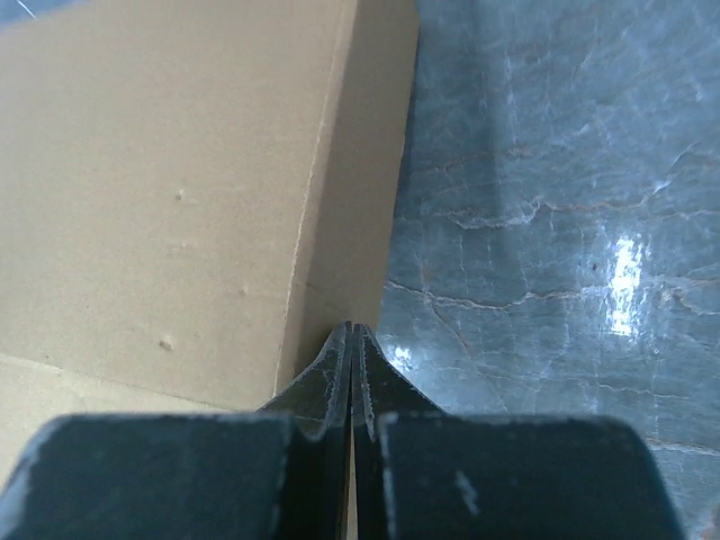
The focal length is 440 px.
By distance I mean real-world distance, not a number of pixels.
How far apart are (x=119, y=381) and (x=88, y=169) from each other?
0.096 metres

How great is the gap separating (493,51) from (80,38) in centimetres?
20.1

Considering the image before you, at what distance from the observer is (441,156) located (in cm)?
21.5

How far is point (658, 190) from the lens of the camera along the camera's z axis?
7.01 inches

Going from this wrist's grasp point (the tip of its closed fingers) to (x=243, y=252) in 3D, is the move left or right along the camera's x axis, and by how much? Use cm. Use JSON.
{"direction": "left", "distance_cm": 3.7}

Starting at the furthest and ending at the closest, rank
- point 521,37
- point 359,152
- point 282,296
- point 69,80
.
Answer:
1. point 69,80
2. point 521,37
3. point 359,152
4. point 282,296

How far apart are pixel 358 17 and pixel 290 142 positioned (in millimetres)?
54

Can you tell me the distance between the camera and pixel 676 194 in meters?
0.176

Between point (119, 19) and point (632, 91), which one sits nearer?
point (632, 91)

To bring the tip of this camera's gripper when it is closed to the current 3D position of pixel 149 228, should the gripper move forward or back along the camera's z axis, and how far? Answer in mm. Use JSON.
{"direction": "forward", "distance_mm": 21}

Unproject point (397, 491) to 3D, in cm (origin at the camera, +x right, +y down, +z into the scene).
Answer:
(0.3, 1.5, 3.1)

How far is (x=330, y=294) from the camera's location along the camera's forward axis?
0.505 feet

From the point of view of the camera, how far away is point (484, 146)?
0.206 metres

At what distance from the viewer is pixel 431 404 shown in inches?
3.14

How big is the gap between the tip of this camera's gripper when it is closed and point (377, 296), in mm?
51

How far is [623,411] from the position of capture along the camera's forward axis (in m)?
0.194

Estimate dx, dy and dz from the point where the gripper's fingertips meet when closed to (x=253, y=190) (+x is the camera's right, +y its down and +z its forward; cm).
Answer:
(-3.5, -4.9, 0.5)

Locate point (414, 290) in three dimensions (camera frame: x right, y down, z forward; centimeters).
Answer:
(3.0, 1.0, 23.0)

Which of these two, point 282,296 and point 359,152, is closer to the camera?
point 282,296

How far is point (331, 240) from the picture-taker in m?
0.154

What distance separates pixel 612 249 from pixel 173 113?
193 mm

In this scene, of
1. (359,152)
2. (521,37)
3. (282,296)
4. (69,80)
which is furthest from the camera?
(69,80)

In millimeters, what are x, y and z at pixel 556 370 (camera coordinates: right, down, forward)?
(93, 47, 204)

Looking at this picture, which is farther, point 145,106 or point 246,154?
point 145,106

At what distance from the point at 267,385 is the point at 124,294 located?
74 millimetres

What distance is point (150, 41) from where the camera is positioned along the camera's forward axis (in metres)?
0.195

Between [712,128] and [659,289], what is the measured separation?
0.065 m
